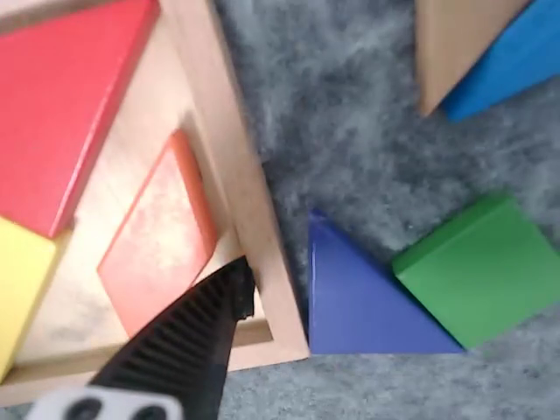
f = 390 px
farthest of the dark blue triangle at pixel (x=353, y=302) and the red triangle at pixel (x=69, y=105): The dark blue triangle
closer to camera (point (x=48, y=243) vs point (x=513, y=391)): Point (x=48, y=243)
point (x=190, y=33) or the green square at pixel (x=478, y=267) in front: Point (x=190, y=33)
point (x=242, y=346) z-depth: 12.2 centimetres
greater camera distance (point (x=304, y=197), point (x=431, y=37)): Point (x=304, y=197)
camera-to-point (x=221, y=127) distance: 9.1 centimetres
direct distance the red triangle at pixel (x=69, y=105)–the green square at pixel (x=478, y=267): 11.0 centimetres
